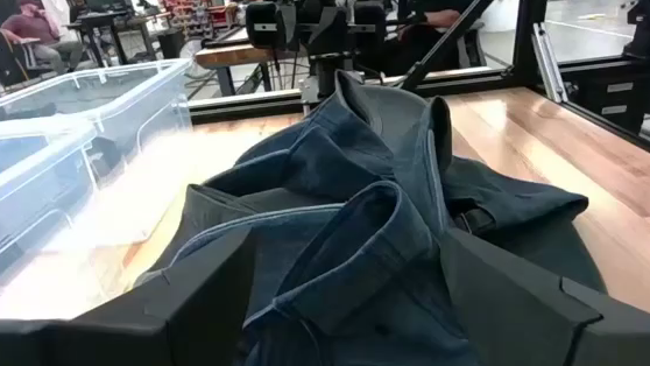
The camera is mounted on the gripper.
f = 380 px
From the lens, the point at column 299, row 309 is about 20.5 cm away.
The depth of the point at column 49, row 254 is 26.6 cm.
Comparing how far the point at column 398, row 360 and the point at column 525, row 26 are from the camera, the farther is the point at column 525, row 26.
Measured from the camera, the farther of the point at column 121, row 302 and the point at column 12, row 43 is the point at column 12, row 43.
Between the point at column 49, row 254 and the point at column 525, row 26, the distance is 80.8 cm.
